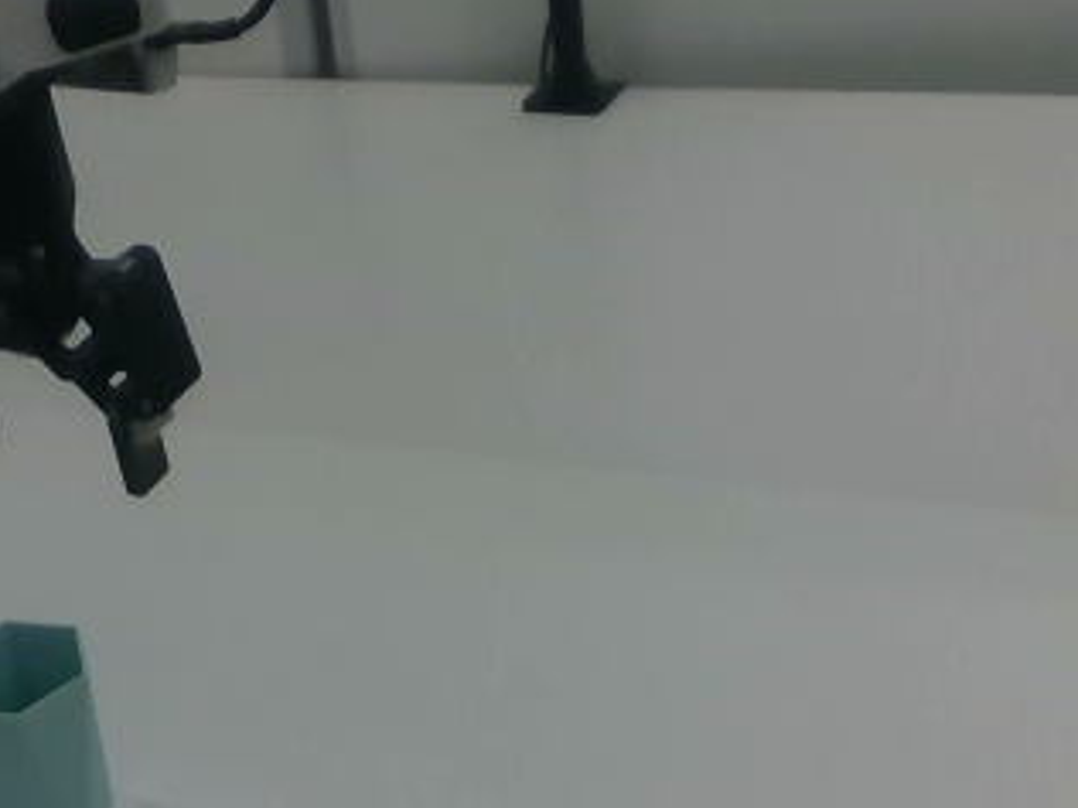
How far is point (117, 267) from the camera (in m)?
0.744
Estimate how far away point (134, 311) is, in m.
0.749
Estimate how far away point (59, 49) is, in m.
0.712
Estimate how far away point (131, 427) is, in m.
0.792
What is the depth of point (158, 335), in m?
0.760
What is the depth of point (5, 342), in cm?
79.6
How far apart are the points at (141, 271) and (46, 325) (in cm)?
4.6
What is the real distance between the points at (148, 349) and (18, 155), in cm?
8.3
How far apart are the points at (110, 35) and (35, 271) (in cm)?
9.3
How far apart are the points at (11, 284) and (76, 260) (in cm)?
2.9
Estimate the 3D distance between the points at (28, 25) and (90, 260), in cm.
9.0
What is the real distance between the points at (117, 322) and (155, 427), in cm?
5.8
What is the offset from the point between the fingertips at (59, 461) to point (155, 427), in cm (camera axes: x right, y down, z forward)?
4.1, -1.1, -4.6
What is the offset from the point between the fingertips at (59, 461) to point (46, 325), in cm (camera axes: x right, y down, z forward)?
0.2, -4.7, -6.9
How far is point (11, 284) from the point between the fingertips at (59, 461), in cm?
9.4
